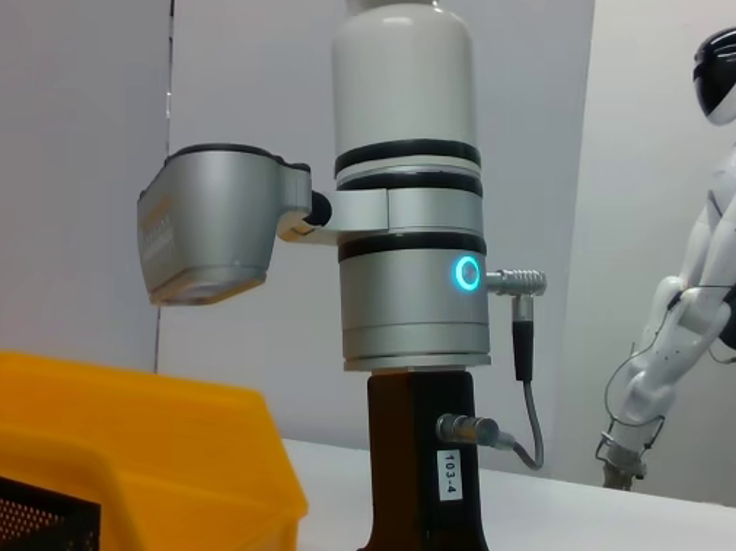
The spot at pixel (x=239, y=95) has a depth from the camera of 35 in.
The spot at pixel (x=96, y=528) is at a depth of 13 in.
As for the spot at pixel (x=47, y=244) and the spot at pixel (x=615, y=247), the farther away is the spot at pixel (x=615, y=247).
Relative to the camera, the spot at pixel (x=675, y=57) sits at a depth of 100 in.
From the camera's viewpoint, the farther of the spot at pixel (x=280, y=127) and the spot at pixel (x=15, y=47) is the spot at pixel (x=280, y=127).
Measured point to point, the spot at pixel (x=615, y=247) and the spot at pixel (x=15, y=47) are 86 in apart.
